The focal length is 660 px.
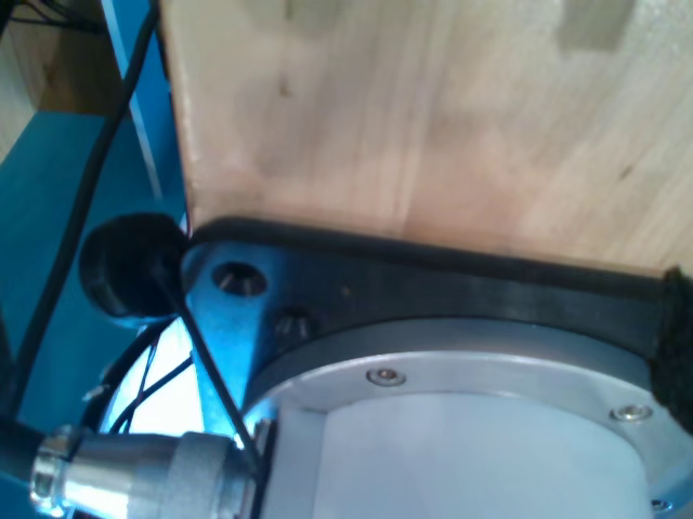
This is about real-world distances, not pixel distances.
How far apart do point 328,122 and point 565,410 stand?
0.08m

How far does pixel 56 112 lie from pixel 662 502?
134.4 cm

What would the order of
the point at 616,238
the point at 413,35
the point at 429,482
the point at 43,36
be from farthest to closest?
the point at 43,36 > the point at 429,482 > the point at 616,238 > the point at 413,35

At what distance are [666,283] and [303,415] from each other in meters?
0.08

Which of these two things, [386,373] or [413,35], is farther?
[386,373]

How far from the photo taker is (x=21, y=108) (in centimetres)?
128.3

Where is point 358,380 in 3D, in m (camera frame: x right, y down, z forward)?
(0.003, 0.025, 0.139)

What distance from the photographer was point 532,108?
99 mm

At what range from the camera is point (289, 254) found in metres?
0.12

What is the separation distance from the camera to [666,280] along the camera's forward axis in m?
0.12

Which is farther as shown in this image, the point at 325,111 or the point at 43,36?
the point at 43,36

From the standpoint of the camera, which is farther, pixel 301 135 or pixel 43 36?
pixel 43 36

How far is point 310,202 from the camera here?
0.390 ft

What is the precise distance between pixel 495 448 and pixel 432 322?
0.03 meters

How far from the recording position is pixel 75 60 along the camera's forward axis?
1191 millimetres

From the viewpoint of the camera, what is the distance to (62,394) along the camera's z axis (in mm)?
1063

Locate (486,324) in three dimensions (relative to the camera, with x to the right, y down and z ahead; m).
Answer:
(0.028, 0.012, 0.130)

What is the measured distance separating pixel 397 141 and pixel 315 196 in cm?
1.9

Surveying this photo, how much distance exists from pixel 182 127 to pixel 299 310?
1.83 inches

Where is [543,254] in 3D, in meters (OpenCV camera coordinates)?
(0.037, -0.002, 0.123)

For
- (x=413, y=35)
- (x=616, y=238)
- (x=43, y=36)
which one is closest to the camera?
(x=413, y=35)

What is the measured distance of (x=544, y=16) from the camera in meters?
0.09

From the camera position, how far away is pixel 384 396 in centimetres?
14.4
